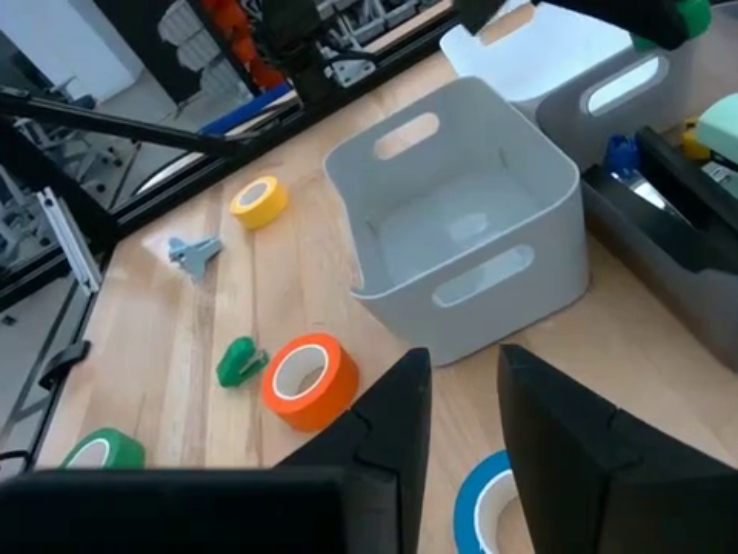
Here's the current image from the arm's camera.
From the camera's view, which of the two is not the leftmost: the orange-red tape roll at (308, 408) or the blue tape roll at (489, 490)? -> The blue tape roll.
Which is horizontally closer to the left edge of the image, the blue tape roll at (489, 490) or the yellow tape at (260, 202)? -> The yellow tape.
